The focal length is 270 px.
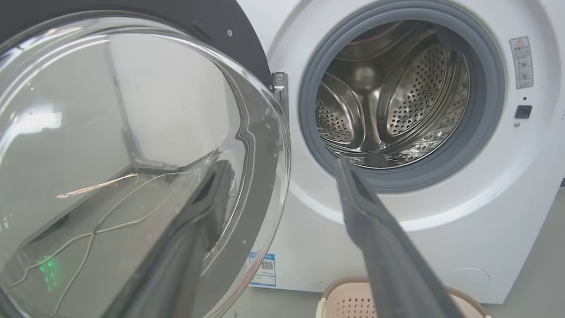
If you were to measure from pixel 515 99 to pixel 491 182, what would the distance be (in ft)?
0.51

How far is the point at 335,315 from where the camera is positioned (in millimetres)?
546

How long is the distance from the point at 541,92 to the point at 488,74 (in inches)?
3.81

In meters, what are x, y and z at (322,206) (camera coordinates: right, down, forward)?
(0.082, 0.098, 0.555)

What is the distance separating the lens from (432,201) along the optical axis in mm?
521

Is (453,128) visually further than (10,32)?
Yes

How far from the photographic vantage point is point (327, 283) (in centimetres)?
64.0

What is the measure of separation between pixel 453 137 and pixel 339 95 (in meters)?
0.39

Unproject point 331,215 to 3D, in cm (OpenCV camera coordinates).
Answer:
(10.1, 11.7, 55.3)

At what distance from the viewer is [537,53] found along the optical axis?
1.254 feet

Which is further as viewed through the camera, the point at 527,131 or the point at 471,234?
the point at 471,234

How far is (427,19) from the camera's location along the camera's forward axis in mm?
385

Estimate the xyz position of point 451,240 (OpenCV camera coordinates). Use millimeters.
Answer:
(343, 166, 534)

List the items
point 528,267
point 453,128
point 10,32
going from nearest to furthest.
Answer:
point 10,32
point 453,128
point 528,267

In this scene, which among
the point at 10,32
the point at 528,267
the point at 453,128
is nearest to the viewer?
the point at 10,32

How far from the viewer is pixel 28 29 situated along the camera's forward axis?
177 mm

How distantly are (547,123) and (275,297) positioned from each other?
67.3 centimetres

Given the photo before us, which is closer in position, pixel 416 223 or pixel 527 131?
pixel 527 131

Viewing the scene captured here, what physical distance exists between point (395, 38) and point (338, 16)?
401mm

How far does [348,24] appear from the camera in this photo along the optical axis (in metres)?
0.41

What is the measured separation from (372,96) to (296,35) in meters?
0.46

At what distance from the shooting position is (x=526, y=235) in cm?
50.6

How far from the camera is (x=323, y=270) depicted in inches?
24.50
